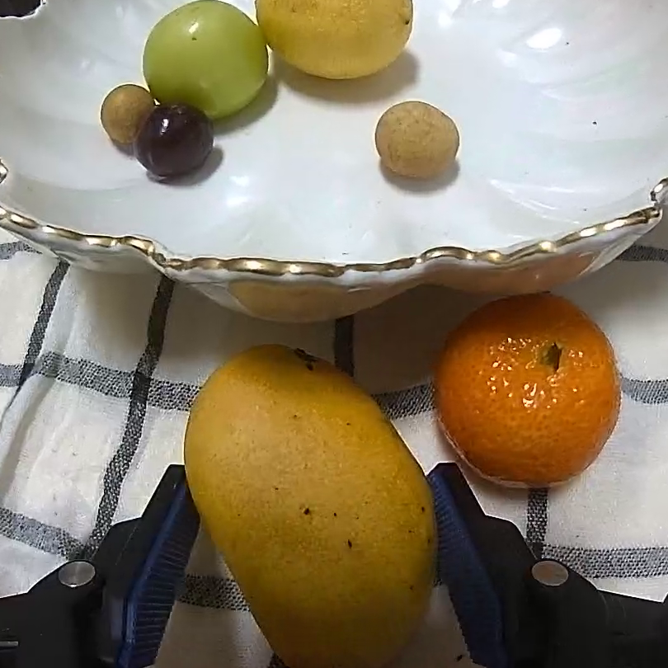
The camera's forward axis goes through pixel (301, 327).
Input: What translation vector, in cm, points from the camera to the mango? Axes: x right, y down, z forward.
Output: (0.0, 3.0, 9.7)
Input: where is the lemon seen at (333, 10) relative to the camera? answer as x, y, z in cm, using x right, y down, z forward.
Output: (0.8, -11.6, 15.0)
